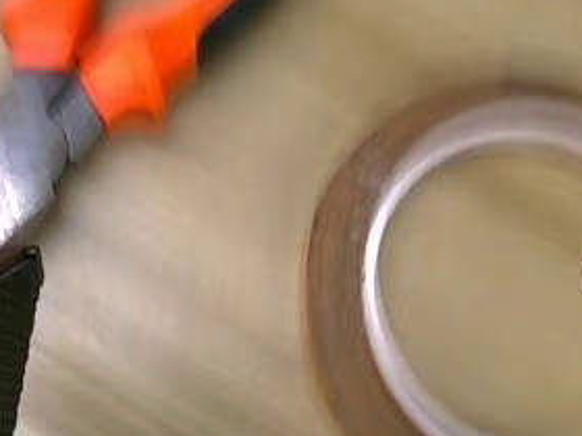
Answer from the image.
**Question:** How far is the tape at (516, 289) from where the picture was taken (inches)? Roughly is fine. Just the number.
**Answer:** 8

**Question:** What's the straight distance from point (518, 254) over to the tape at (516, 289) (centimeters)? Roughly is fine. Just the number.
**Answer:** 1

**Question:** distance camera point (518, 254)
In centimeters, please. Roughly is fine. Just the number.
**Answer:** 20

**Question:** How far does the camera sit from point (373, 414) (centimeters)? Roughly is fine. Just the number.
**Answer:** 19

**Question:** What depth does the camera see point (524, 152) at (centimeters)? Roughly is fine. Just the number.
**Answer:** 21

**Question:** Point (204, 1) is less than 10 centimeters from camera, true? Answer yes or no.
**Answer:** No

